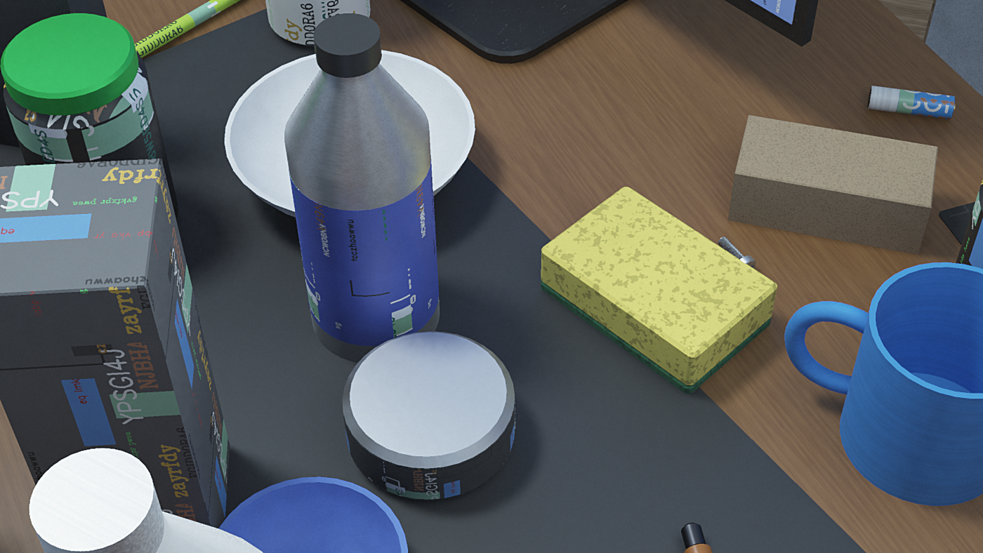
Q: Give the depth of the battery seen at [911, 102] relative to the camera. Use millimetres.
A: Close to 913 millimetres.
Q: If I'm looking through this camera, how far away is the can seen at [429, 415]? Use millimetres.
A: Close to 727 millimetres.
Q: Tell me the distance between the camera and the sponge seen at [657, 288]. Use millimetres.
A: Maybe 784 millimetres.
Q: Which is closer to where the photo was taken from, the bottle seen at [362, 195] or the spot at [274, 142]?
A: Looks like the bottle seen at [362, 195].
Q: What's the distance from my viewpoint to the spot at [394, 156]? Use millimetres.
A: The camera is 697 millimetres from the spot at [394, 156].
